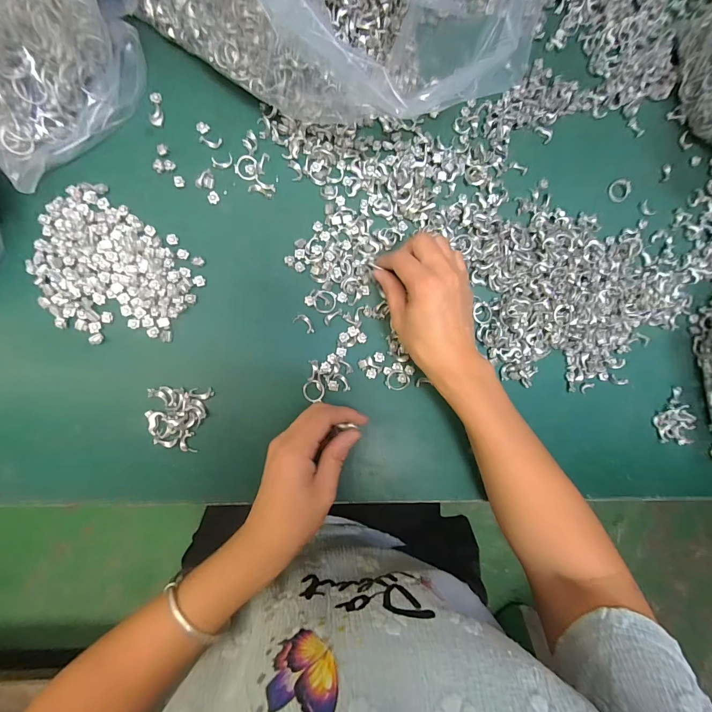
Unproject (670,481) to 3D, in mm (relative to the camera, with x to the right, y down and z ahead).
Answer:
(336, 134, 381)

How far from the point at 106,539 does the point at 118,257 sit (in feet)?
3.210

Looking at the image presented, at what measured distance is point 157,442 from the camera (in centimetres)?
30.1

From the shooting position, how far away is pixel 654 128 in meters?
0.393

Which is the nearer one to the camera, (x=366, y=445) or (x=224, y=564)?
(x=224, y=564)

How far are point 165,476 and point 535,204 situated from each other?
43.8cm

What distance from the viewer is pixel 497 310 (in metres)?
0.353

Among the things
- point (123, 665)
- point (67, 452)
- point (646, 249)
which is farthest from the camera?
point (646, 249)

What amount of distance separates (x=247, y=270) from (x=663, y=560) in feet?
5.325

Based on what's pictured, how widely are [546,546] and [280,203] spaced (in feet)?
1.222

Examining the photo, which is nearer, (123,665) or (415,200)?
(123,665)

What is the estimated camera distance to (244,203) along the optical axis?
1.067ft

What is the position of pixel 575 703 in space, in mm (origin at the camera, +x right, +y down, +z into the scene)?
(116, 183, 188)

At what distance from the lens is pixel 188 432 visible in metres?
0.307

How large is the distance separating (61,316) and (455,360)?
1.059 feet

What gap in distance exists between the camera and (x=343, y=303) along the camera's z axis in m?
0.334

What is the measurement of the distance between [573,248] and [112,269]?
1.415ft

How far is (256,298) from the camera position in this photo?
0.323 metres

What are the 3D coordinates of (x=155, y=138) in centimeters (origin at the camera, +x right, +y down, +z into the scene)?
(-17.6, -19.1, 31.4)

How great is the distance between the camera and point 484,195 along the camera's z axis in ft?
1.186

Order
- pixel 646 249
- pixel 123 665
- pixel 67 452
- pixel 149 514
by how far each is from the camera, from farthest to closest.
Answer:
pixel 149 514 → pixel 646 249 → pixel 67 452 → pixel 123 665

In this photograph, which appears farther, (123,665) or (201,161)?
(201,161)

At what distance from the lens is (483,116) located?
0.365m
